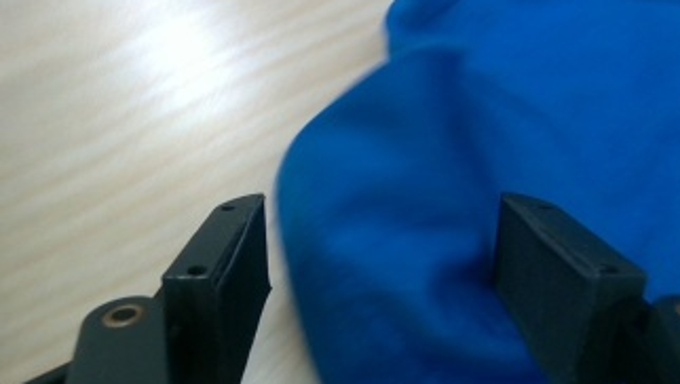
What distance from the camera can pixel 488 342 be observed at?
0.084 meters

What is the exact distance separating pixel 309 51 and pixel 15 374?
0.130m

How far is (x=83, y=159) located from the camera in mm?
156

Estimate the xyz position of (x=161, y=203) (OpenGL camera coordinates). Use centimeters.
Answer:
(-5.4, -0.4, -14.0)

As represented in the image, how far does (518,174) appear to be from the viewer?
0.109 meters

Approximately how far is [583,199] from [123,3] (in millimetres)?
197

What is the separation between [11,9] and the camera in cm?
21.3

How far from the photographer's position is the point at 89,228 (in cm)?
14.0

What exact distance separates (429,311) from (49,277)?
112mm

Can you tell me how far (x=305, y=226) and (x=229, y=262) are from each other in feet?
0.100

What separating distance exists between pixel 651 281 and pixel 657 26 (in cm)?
8.7

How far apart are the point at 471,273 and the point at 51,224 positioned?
12.7 centimetres

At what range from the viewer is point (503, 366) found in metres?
0.081

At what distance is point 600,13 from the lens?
148 mm

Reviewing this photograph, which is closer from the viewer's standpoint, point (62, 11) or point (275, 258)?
point (275, 258)

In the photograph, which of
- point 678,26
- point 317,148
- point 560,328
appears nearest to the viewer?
point 560,328

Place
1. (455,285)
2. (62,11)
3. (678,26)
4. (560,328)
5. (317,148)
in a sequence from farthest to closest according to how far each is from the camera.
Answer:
(62,11) → (678,26) → (317,148) → (455,285) → (560,328)

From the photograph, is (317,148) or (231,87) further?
(231,87)

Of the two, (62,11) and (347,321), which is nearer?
(347,321)

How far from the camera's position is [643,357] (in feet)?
0.198

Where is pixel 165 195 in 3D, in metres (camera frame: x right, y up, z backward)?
(-0.054, -0.001, -0.141)

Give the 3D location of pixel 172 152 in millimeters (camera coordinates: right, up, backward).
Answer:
(-55, 13, -150)

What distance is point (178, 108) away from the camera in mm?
160
